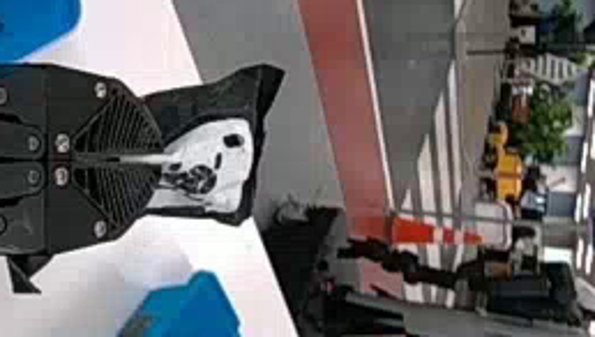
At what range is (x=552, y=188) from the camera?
11.81 metres

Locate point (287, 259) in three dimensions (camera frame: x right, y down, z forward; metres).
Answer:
(-0.040, 0.379, 2.093)

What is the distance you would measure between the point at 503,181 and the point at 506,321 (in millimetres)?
7555

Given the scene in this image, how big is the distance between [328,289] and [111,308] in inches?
66.19

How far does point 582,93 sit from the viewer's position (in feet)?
37.96

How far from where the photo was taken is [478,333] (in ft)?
6.28

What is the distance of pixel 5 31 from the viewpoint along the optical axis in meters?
0.37

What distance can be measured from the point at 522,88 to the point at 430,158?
7.14 metres

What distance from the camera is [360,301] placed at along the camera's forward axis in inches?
83.95

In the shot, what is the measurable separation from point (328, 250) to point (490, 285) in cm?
66.6

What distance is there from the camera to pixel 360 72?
345.5cm

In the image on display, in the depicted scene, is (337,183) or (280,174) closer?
(280,174)

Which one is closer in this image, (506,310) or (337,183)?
(506,310)

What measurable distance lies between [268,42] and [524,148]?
396.21 inches

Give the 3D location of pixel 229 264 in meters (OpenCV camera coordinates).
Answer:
(-0.098, 0.139, 0.732)

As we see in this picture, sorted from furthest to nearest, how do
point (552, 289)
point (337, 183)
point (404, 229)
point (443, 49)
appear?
point (443, 49) > point (404, 229) > point (337, 183) > point (552, 289)

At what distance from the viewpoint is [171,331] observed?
633mm

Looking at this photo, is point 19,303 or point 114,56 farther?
point 114,56

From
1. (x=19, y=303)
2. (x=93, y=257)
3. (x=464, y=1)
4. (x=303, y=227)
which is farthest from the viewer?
(x=464, y=1)

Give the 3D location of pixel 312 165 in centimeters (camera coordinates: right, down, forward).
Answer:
(8.7, -2.0, 277.9)

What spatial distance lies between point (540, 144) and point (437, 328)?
33.514 feet

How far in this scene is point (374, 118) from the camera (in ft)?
12.42

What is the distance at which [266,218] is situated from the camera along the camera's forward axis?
7.668 ft
